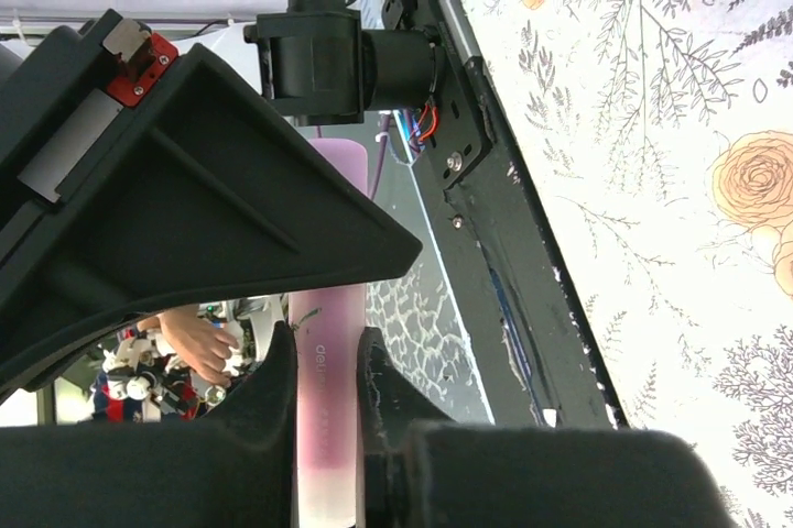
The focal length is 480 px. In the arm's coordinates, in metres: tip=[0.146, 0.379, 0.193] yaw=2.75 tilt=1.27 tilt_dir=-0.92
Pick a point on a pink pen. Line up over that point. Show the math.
Pink pen: pixel (327, 310)
Spot straight below the gripper: (733, 256)
Gap right in the picture ≈ 0.016 m (measured parallel to the ground, though from here the point appears left of the landing spot)
Gap up in the picture ≈ 0.014 m (measured parallel to the ground, though from here the point appears below the landing spot)
Picture right, in the arm's axes = (cos(yaw), sin(yaw)) = (cos(2.75), sin(2.75)) = (-0.924, 0.382)
Picture up, in the arm's axes = (-sin(yaw), cos(yaw)) = (-0.382, -0.924)
Move = gap right × picture right + gap up × picture up = 0.016 × (-0.924, 0.382) + 0.014 × (-0.382, -0.924) = (-0.020, -0.007) m
New position = tip + move = (0.146, 0.379) + (-0.020, -0.007) = (0.126, 0.372) m
Length of the move = √((-0.020)² + (-0.007)²) = 0.021 m
Lined up already (within 0.02 m)? 0.021 ≥ 0.02, so no
